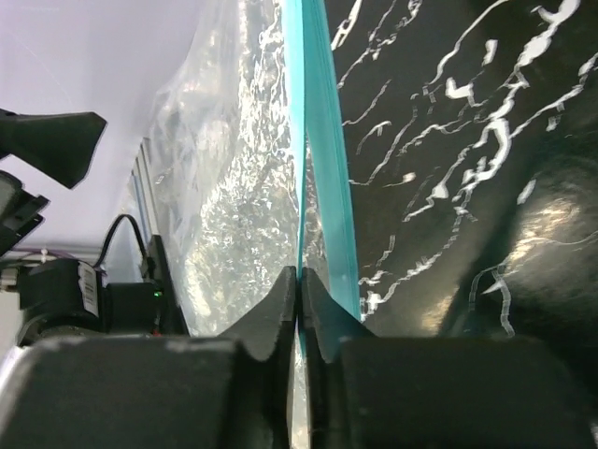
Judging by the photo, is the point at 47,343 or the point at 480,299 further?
the point at 480,299

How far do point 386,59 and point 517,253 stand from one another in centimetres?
13.4

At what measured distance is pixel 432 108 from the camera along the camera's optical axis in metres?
0.19

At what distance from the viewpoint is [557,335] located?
13.7 cm

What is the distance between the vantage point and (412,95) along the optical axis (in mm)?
199

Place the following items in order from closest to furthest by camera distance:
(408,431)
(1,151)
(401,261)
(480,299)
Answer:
(408,431)
(480,299)
(401,261)
(1,151)

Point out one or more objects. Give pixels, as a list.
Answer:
- zipper [313, 141]

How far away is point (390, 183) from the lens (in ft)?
0.67

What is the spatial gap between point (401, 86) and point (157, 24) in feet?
1.44

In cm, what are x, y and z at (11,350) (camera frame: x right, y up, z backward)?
(-28.7, -12.0, -35.6)

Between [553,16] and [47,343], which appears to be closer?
[47,343]

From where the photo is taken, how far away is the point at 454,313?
6.65 inches

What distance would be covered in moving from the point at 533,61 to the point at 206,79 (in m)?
0.36

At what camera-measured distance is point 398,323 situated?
19.2 centimetres

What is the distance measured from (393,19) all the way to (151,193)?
444 millimetres

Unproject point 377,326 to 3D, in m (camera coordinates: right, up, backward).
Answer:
(0.042, -0.054, -0.202)

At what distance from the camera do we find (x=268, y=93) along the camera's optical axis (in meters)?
0.31

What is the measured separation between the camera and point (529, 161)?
0.15m
